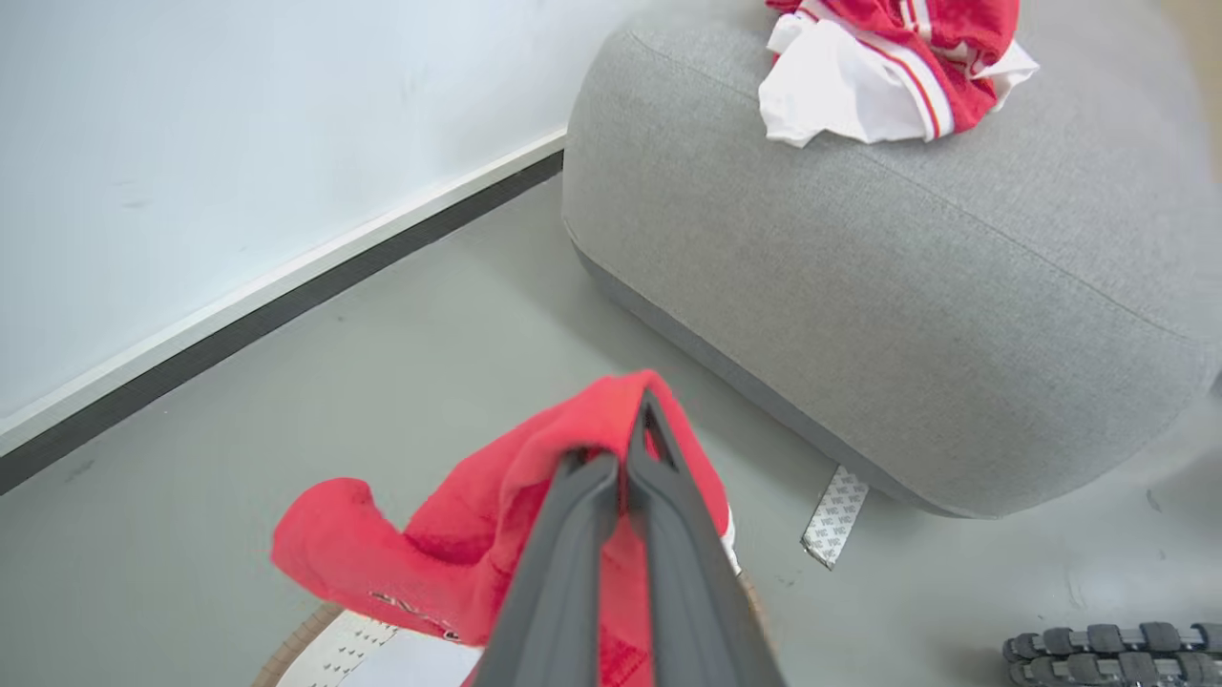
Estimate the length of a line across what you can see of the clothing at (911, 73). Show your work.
Actual span ≈ 16.9 cm
Edges: (770, 73), (1033, 73)
Span in the image = 1033 - 770 = 263 px
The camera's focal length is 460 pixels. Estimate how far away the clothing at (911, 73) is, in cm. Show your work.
Distance from the camera = focal length · actual span / span in the image = 460 · 16.9 / 263 = 29.6 cm
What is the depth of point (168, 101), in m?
0.35
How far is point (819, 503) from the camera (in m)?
0.52
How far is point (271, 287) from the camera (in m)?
0.51
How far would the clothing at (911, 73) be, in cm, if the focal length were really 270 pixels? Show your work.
Distance from the camera = focal length · actual span / span in the image = 270 · 16.9 / 263 = 17.3 cm
